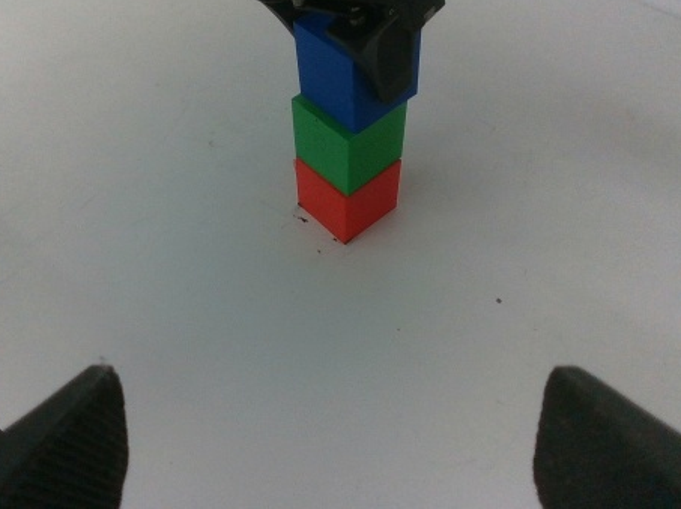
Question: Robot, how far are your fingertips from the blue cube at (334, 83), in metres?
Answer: 0.272 m

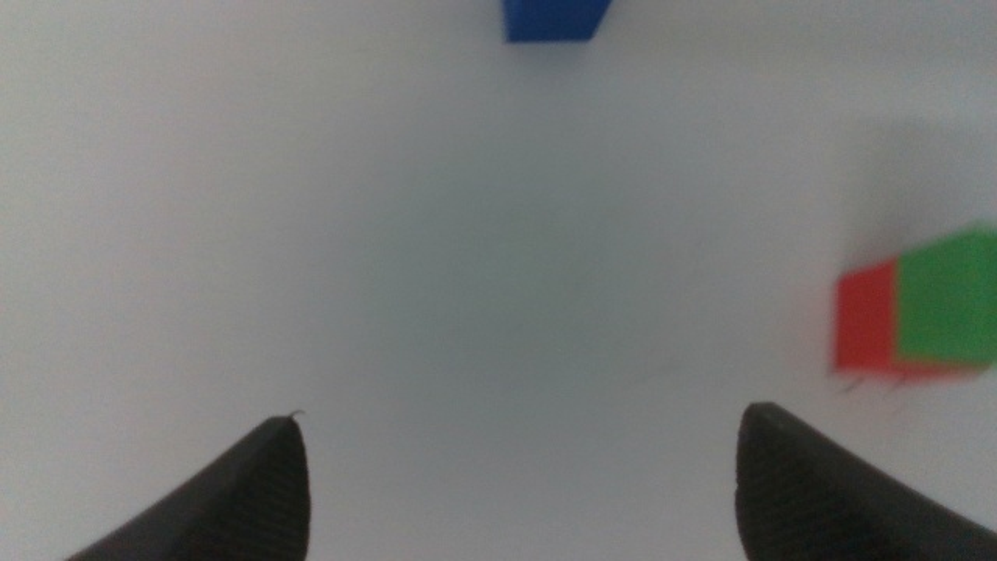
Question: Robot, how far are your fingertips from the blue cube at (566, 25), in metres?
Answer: 0.306 m

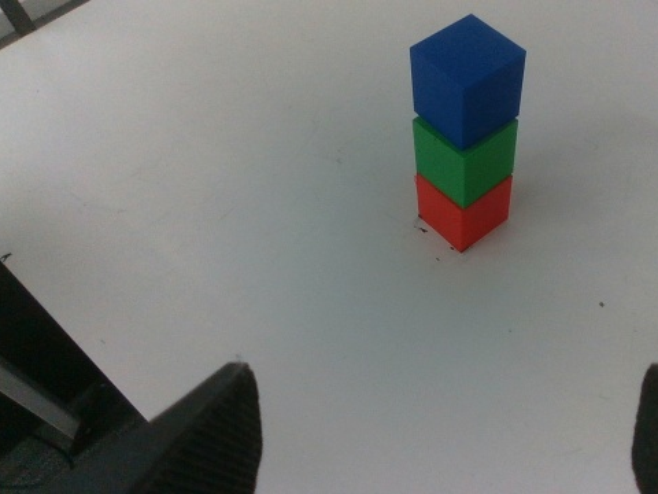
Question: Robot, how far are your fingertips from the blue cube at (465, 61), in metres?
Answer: 0.274 m

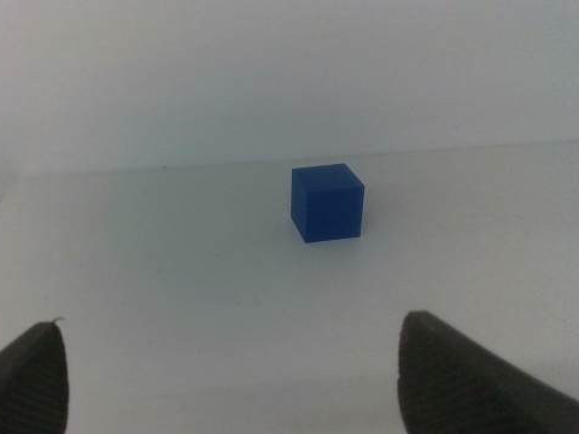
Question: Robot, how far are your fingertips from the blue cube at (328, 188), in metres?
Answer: 0.351 m

